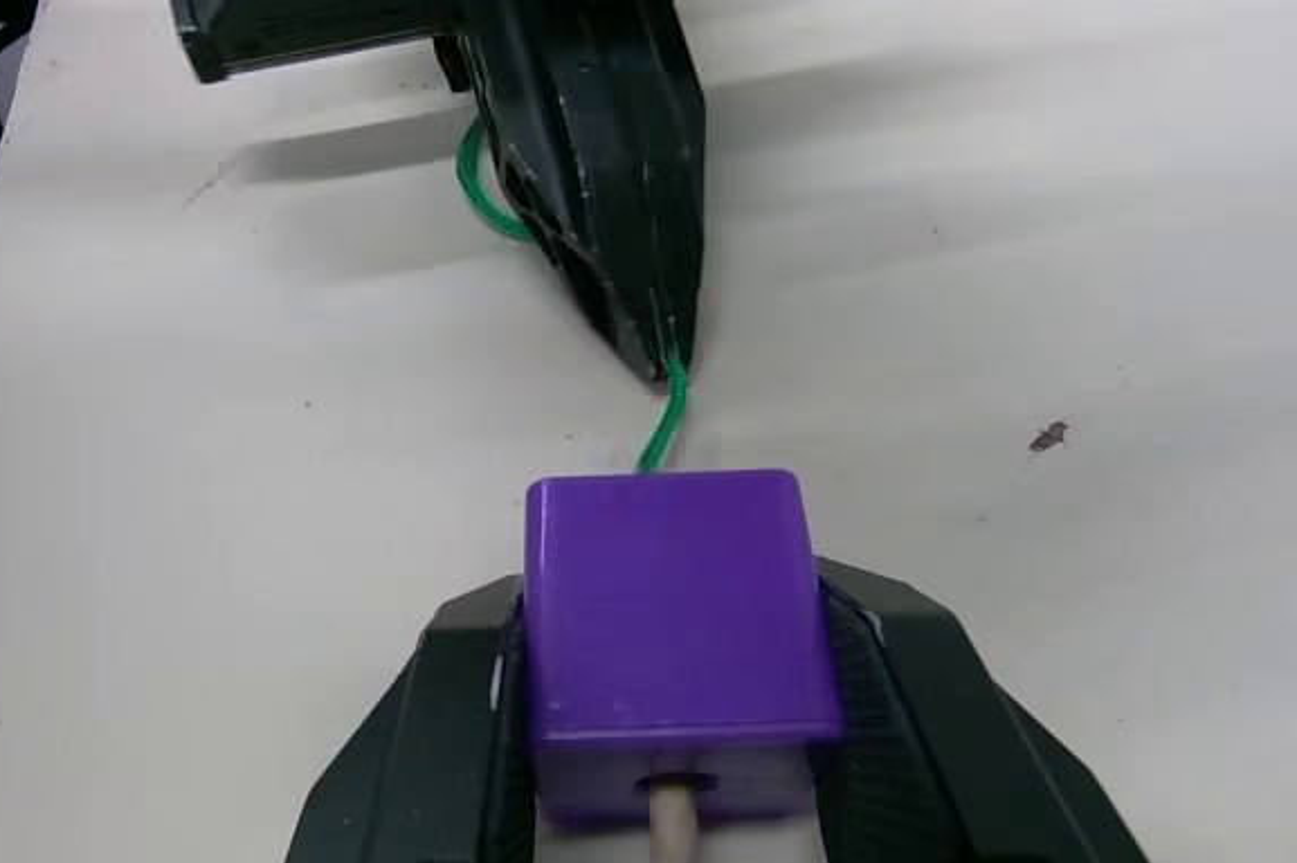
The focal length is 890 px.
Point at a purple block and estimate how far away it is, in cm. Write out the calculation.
Location: (679, 657)
Edge pixels: (673, 474), (688, 771)
Size in the image = √((688 - 673)² + (771 - 474)²) = 297 px
True size ≈ 3.0 cm
Distance = focal length × true size / size in the image = 890 × 3.0 / 297 = 9.0 cm
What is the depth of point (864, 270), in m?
0.15
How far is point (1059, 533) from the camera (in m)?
0.12
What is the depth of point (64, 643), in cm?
11.7
